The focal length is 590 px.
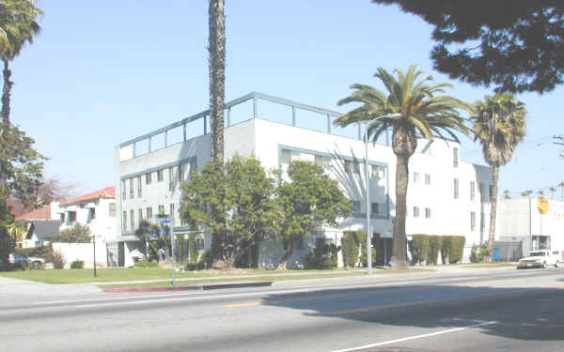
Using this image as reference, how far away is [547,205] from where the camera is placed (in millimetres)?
60125

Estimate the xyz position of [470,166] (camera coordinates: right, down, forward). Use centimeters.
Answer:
(1783, -89, 5553)

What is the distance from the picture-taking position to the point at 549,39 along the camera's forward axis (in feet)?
32.8

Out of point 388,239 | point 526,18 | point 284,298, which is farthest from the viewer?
point 388,239

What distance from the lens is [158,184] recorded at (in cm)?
4831

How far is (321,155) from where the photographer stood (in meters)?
41.9

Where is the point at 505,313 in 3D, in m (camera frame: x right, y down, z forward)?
(4.88, 3.00, 12.83)

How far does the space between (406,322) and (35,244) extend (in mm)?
69468

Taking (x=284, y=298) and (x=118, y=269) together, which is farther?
(x=118, y=269)

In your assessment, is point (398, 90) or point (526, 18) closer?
point (526, 18)

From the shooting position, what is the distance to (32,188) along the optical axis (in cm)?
3828

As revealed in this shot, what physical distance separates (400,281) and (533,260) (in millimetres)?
19082

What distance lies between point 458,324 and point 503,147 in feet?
139

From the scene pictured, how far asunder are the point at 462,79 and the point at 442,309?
222 inches

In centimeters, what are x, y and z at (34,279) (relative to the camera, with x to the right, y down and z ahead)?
(-1197, 500, 2836)

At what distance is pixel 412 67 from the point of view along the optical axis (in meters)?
36.0

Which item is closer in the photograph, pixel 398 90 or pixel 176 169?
pixel 398 90

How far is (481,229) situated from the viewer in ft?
183

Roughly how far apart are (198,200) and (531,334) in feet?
86.3

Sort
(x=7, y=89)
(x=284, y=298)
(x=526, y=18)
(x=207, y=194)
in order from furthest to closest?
(x=7, y=89) > (x=207, y=194) > (x=284, y=298) > (x=526, y=18)

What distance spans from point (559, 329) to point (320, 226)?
26.2m

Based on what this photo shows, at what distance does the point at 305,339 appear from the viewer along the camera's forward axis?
9617 millimetres

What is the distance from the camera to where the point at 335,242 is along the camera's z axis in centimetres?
4197
